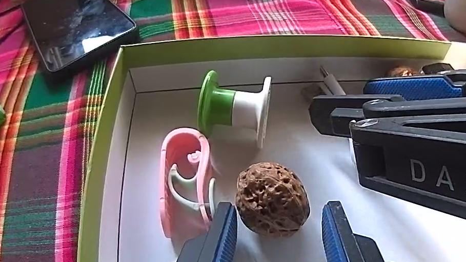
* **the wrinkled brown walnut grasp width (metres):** 0.028
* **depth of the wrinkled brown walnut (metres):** 0.115
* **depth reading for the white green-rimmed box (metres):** 0.128
